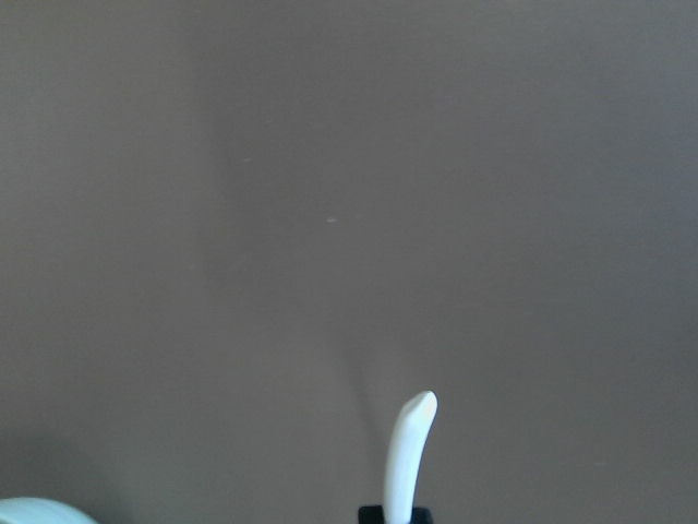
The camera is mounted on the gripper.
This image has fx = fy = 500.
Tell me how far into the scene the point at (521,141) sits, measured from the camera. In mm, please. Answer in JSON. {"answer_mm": 228}
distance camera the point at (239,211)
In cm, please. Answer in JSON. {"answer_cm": 26.7}
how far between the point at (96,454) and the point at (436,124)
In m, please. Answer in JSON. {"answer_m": 0.265}
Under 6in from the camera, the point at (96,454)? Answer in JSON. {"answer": false}
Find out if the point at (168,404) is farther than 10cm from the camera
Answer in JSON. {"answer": true}
